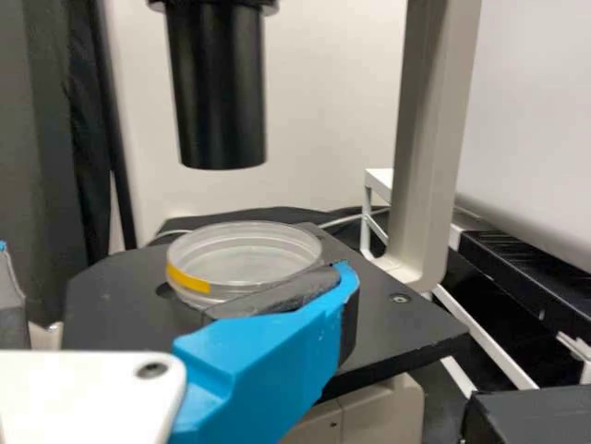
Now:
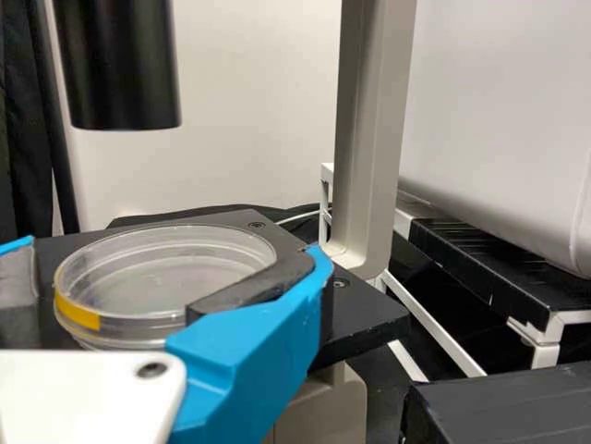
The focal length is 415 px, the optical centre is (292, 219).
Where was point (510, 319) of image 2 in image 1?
[560, 334]
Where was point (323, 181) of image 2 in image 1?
[367, 187]
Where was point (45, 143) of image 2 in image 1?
[106, 150]
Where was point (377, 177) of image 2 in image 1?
[435, 199]
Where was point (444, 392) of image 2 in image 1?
[504, 402]
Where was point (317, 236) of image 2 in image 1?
[358, 241]
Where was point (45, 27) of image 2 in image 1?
[107, 41]
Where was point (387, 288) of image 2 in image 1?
[434, 297]
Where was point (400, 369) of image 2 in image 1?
[446, 375]
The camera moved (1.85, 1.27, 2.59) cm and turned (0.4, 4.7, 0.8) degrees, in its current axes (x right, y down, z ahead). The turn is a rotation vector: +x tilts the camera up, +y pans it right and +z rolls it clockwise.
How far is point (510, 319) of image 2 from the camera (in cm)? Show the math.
Match in image 1: (560, 334)
Lens distortion: small
Corrected for the turn = (560, 334) rotated by (-0.4, -4.7, -0.8) degrees = (516, 328)
Shift in y = 328 - 319 = 9 px, too small to triangulate
Depth by eye: about 26.1 cm
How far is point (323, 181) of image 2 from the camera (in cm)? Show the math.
Match in image 1: (367, 187)
Lens distortion: small
Corrected for the turn = (367, 187) rotated by (-0.4, -4.7, -0.8) degrees = (332, 189)
Shift in x = 332 - 323 = 9 px, too small to triangulate
Depth by eye: about 74.2 cm
